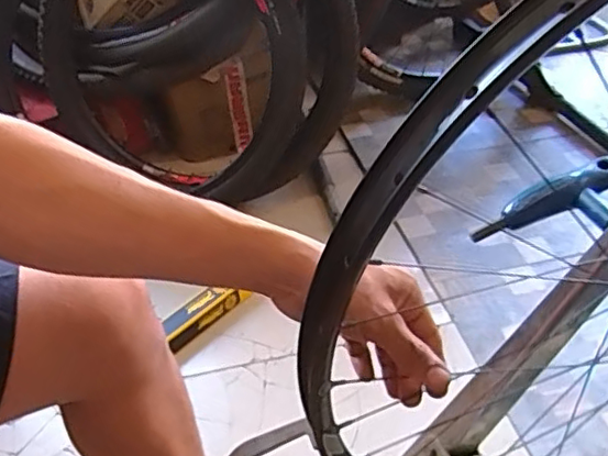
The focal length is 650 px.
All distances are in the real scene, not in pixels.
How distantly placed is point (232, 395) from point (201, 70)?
71.6 cm

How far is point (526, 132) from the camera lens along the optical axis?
161.1 centimetres

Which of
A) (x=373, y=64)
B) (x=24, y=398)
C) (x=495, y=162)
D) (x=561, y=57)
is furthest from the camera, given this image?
(x=561, y=57)

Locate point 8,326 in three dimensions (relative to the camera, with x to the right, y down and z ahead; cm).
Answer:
(-22.5, 7.5, 48.4)

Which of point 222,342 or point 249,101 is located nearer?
point 222,342

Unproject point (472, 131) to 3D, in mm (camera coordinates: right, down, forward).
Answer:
(416, -239, 1614)

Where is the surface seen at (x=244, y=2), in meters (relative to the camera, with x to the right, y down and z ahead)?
(-0.126, -0.476, 1.360)

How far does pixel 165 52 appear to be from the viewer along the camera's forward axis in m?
1.388

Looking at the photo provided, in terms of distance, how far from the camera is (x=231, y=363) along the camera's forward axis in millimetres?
1092

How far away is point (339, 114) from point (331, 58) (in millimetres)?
124

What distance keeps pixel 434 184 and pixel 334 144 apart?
0.901 ft

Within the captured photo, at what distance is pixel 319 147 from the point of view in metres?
1.509

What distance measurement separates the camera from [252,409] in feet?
3.320

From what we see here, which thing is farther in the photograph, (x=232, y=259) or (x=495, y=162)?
(x=495, y=162)

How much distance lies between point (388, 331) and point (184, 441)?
1.084 feet

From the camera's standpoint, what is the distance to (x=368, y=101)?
5.698 ft

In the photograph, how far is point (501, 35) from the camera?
32.2cm

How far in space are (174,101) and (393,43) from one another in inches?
36.36

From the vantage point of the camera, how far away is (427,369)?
436mm

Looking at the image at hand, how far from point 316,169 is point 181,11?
462 mm

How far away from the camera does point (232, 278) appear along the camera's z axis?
0.440m

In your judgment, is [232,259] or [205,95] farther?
[205,95]

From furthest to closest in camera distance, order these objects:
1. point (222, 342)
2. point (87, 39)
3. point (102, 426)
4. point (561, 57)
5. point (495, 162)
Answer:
1. point (561, 57)
2. point (495, 162)
3. point (87, 39)
4. point (222, 342)
5. point (102, 426)
